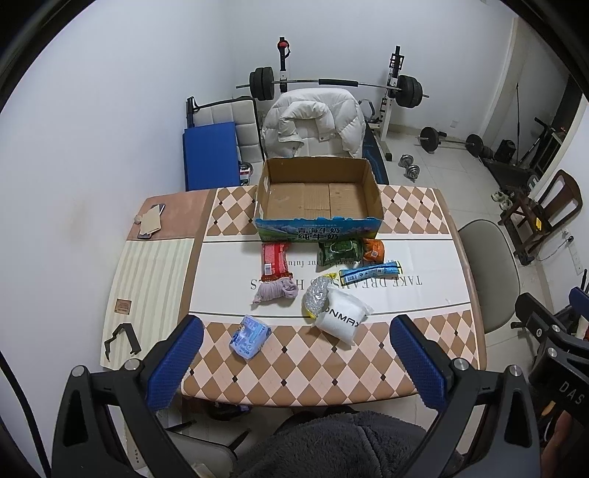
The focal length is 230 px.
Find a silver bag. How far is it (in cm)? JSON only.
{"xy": [316, 296], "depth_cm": 52.1}
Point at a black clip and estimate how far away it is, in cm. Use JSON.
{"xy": [131, 337], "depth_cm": 45.5}
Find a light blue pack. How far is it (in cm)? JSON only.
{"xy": [249, 336], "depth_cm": 46.4}
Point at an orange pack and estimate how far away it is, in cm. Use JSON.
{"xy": [373, 251], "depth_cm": 55.8}
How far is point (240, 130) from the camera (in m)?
1.063
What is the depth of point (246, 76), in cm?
150.4
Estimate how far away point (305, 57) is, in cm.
138.4
